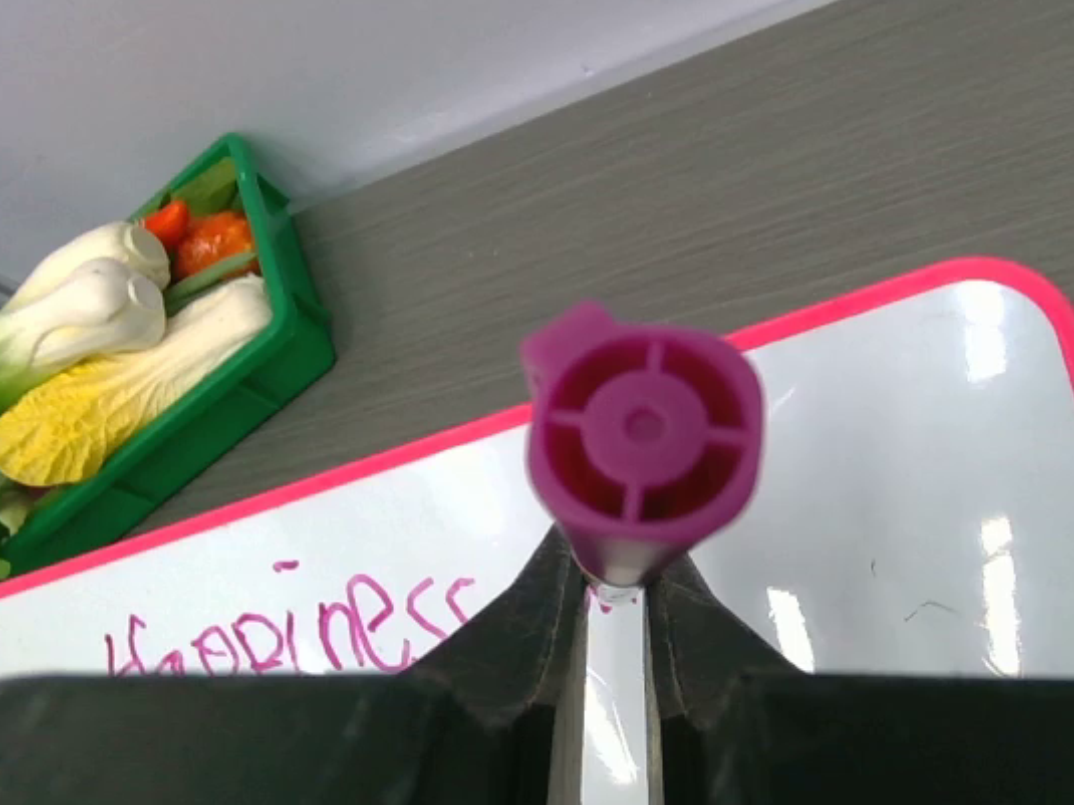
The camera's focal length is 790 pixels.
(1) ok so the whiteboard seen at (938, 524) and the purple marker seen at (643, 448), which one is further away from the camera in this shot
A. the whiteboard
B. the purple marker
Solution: A.
